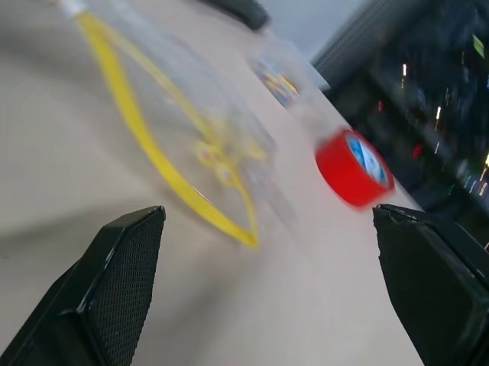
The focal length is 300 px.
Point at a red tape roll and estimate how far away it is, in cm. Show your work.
Position in the image: (354, 169)
Edges: (332, 138), (375, 200)
Span in pixels = √((375 - 332)² + (200 - 138)²) = 75 px
Physical span ≈ 9.4 cm
Distance = focal length · physical span / span in pixels = 300 · 9.4 / 75 = 37.6 cm
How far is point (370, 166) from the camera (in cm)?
39.9
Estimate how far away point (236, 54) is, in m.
0.436
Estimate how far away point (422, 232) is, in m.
0.072
